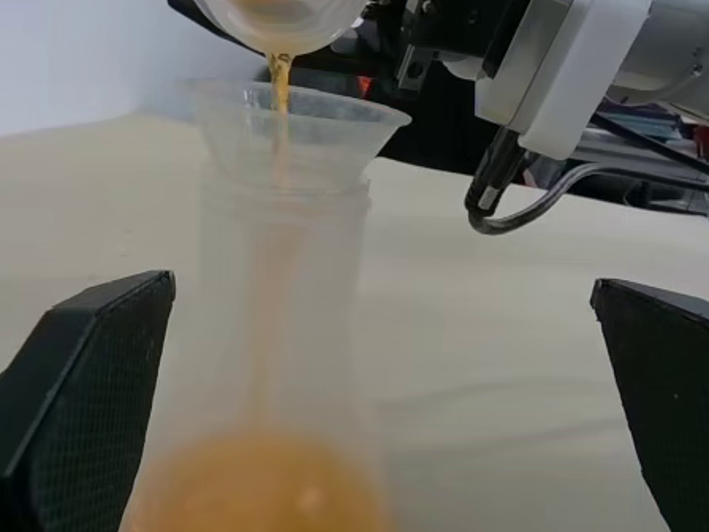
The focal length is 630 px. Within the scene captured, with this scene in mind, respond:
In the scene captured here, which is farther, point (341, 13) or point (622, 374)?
point (341, 13)

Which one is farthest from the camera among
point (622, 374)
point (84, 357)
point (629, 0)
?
point (629, 0)

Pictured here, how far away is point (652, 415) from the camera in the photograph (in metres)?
0.084

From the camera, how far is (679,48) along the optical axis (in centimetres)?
22.6

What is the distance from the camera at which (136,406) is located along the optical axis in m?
0.081

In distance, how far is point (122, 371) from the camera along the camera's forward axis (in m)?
0.076

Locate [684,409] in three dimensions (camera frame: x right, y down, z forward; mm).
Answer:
(40, 18, 77)

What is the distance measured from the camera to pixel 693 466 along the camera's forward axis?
74 mm

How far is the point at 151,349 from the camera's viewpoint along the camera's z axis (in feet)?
0.292

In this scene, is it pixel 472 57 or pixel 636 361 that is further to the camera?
pixel 472 57

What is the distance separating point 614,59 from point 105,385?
160mm

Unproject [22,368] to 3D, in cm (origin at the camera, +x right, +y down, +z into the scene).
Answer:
(-3.5, 1.1, 6.5)

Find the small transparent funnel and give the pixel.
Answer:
(295,130)

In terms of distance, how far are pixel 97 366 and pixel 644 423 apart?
71 millimetres

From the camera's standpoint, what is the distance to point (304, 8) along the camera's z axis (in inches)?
7.20

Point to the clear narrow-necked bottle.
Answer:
[279, 350]

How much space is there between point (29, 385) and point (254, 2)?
14.8 centimetres

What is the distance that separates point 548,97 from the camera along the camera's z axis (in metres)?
0.174

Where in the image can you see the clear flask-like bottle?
(271, 399)
